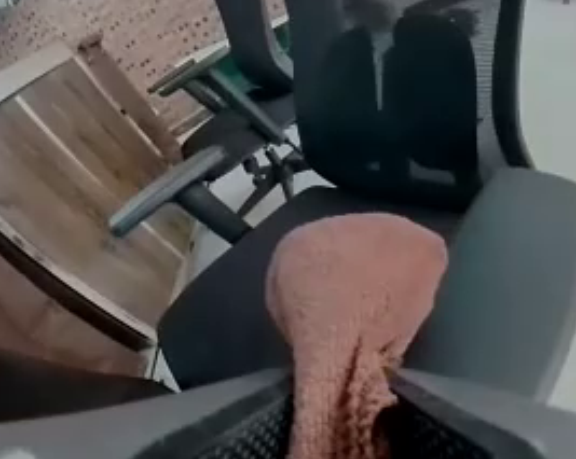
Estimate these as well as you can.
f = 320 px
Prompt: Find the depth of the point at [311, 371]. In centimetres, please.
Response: 8.9 cm

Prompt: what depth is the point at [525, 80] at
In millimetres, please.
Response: 1156 mm

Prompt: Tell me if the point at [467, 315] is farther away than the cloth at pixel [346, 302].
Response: yep

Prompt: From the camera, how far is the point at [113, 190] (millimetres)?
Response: 1130 mm

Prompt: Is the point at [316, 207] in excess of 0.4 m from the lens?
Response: yep

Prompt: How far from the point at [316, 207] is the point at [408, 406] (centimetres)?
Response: 57.5 cm

